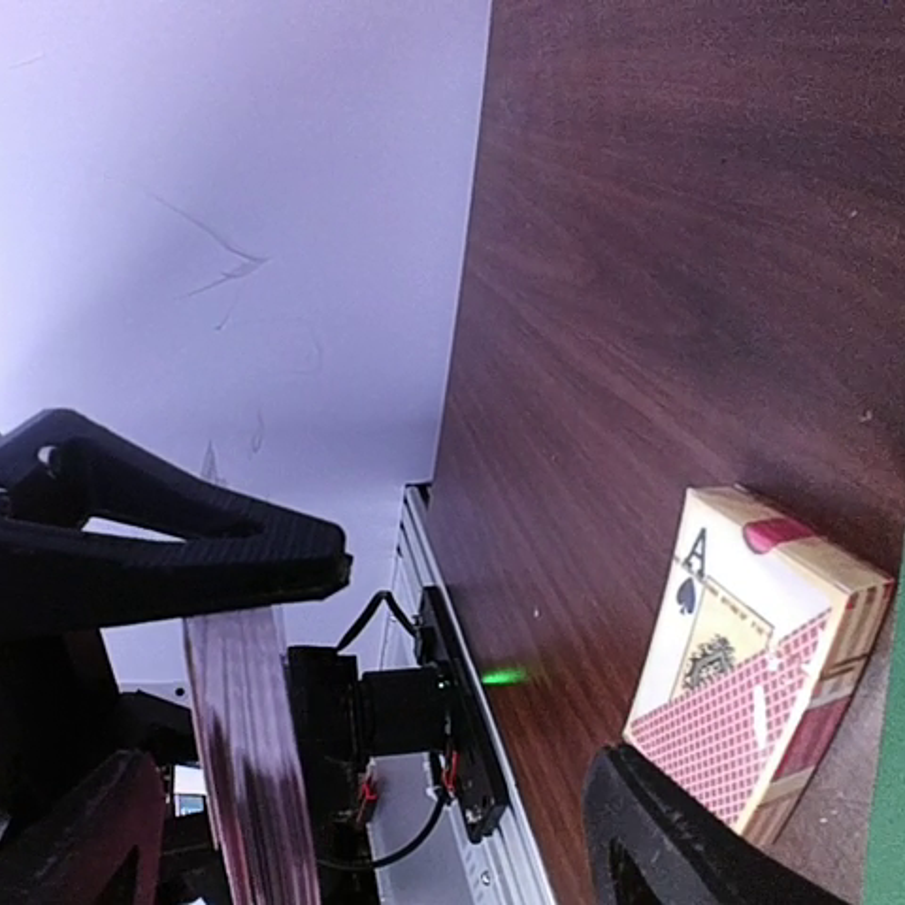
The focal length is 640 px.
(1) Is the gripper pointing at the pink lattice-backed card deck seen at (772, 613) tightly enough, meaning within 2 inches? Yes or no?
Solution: No
